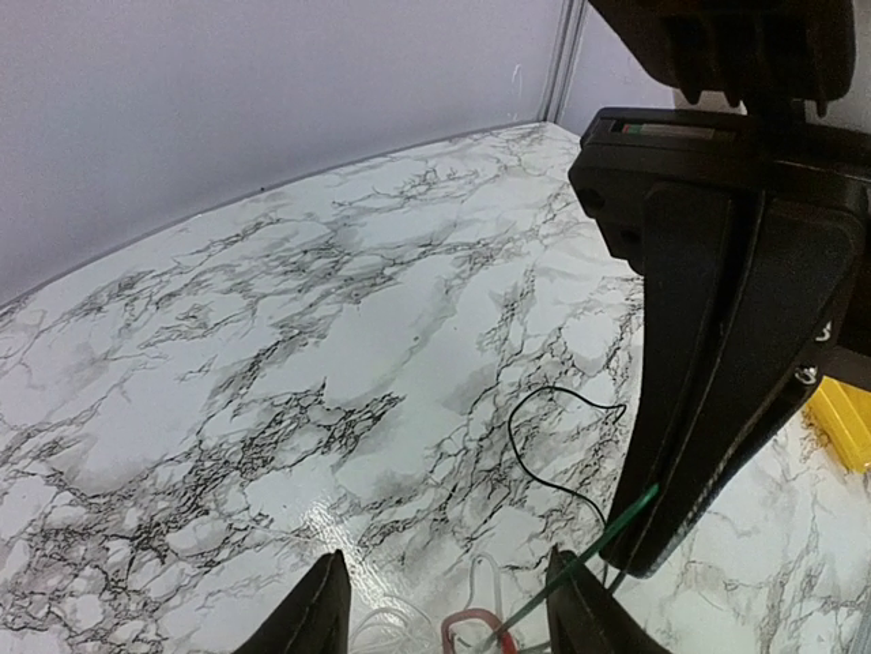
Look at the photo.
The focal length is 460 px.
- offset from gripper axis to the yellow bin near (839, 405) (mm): right: 348, then down: 93
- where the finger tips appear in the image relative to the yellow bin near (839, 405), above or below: below
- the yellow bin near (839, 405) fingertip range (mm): 405
